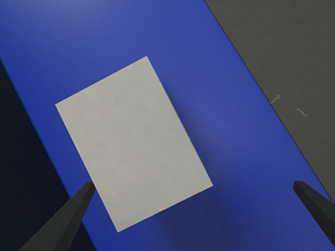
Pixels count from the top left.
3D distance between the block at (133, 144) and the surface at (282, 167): 10 cm
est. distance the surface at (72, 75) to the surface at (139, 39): 5 cm
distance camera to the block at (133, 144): 11 cm
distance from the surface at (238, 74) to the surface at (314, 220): 10 cm
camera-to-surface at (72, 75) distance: 17 cm
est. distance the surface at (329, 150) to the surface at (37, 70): 19 cm
